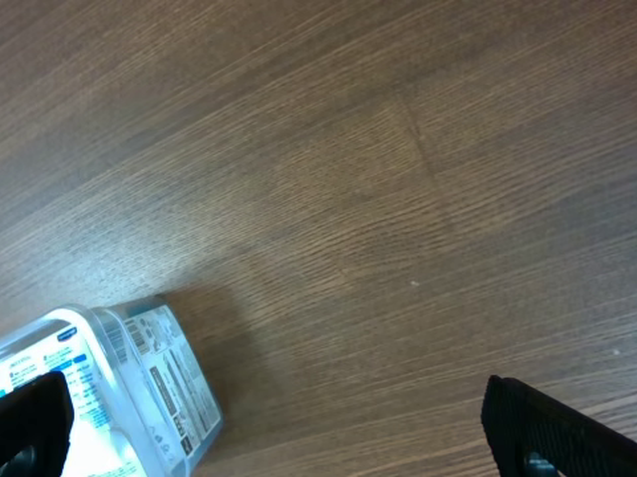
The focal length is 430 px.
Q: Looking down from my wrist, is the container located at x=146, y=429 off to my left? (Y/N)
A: Y.
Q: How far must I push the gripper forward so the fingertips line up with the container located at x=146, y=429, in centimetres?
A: 9.5 centimetres.
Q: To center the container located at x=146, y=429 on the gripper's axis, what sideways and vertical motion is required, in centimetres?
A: Left: 7.7 centimetres / down: 12.0 centimetres.
